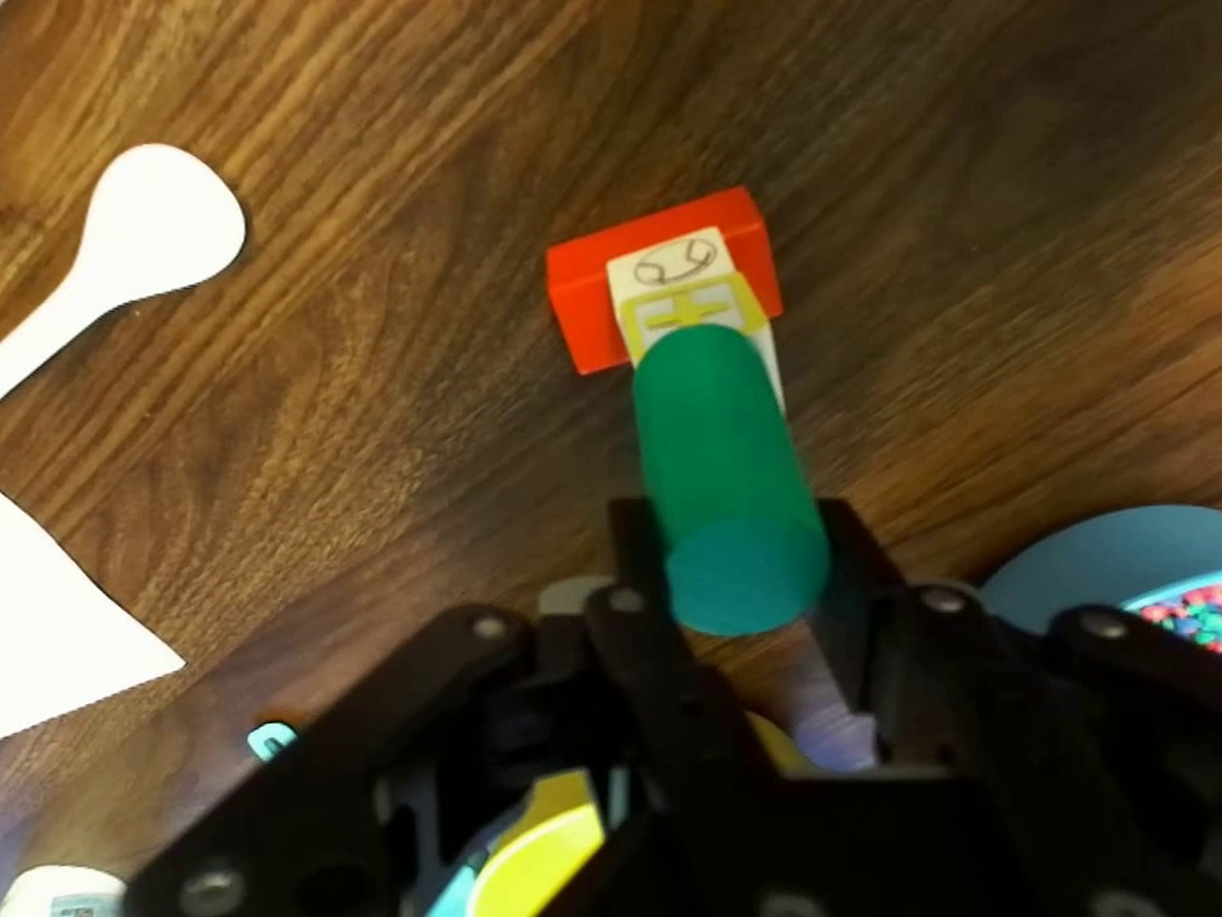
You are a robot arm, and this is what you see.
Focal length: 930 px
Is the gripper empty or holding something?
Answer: Holding something
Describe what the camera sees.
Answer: A dark gripper holds a green cylinder above a brown wood-grain surface, close to a red block and a white and yellow block. A white spoon-shaped utensil and a white flat item are on the left. On the right is a blue round object with small colourful pieces in it, and there is something yellow near the bottom.
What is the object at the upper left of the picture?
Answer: It is a white spoon-shaped utensil.
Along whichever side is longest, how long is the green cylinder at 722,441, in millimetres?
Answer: 62 millimeters
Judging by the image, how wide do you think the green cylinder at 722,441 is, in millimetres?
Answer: 27 millimeters
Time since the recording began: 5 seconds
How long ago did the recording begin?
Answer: The recording began 5 seconds ago.
